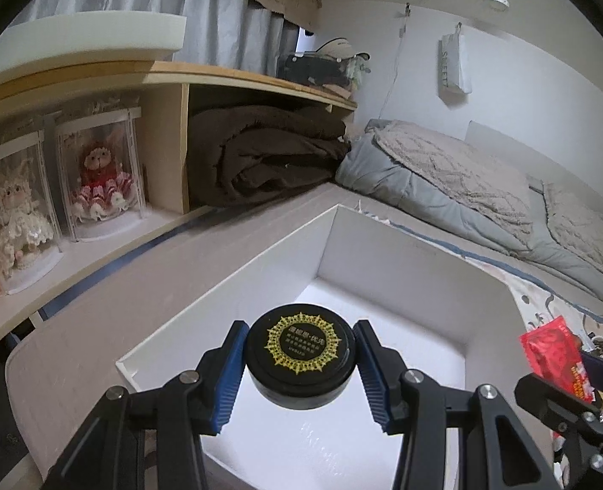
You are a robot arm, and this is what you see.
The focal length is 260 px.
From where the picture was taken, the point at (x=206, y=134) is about 406 mm away.
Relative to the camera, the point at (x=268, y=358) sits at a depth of 97 mm.
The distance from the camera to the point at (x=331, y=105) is 924 mm.
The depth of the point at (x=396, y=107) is 1078 mm.
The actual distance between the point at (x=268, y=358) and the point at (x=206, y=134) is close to 419 mm.
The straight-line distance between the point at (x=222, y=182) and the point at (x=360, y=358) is 389 mm.
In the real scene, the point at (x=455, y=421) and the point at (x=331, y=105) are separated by 1058 mm, point to point.
